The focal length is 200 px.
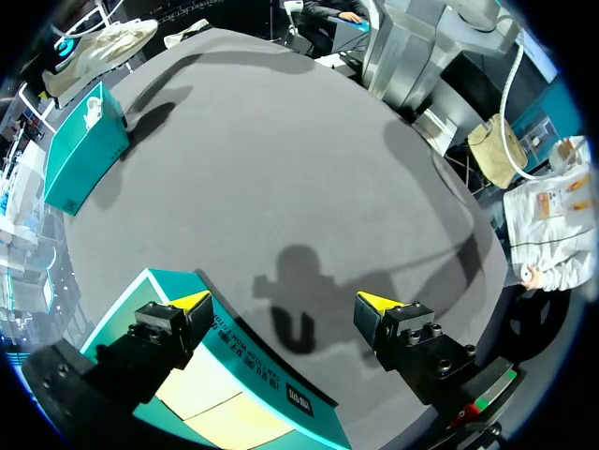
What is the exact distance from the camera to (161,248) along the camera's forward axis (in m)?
0.315

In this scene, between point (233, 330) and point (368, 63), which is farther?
point (368, 63)

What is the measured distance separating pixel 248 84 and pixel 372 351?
681 mm

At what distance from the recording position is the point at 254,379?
17.5cm

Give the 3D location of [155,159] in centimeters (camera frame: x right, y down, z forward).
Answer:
(-32.0, -15.0, 36.2)

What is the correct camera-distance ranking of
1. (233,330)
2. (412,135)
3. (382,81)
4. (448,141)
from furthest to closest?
(448,141), (382,81), (412,135), (233,330)

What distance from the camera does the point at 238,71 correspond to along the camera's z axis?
1.484 feet

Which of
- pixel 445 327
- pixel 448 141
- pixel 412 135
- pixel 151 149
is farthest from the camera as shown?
pixel 448 141

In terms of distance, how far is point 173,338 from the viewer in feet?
0.196

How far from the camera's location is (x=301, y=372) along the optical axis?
273mm

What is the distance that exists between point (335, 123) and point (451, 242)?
1.263 feet

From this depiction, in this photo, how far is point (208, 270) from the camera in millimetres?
312

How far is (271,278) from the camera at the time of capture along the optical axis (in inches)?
12.39

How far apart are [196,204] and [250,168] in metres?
0.125

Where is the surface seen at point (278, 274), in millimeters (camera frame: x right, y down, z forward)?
(-24, 81, 317)

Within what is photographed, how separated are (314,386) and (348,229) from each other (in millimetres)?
298

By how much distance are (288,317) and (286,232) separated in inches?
5.65

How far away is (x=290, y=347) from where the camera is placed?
0.286 metres

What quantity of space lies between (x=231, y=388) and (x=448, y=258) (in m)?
0.514

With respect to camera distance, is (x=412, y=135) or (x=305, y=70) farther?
(x=305, y=70)

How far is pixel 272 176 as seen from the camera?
0.361 meters

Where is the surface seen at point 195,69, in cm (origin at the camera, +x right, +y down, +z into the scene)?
(-33.7, -53.0, 46.1)

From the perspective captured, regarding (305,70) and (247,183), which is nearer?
(247,183)
